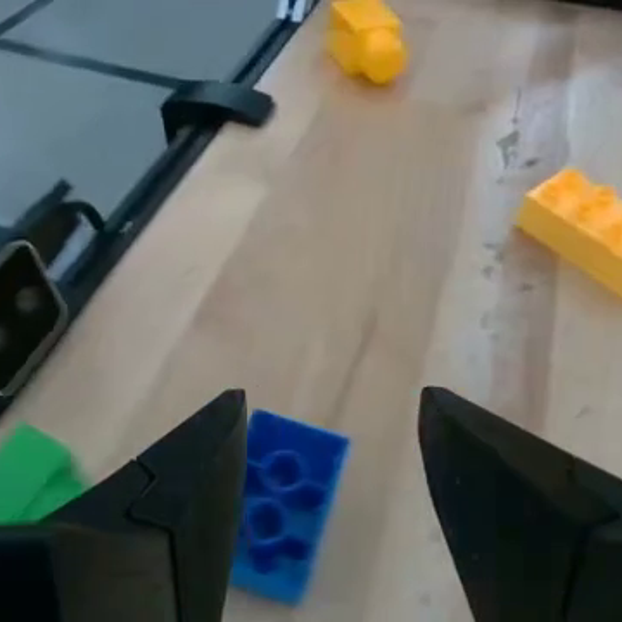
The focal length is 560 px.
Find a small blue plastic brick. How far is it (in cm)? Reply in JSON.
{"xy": [296, 451], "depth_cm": 16.9}
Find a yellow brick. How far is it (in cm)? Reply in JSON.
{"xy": [603, 234], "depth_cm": 23.3}
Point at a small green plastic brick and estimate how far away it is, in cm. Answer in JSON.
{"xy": [26, 482], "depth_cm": 15.0}
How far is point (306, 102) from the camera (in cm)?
32.9
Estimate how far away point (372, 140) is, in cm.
30.6
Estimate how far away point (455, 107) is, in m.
0.329
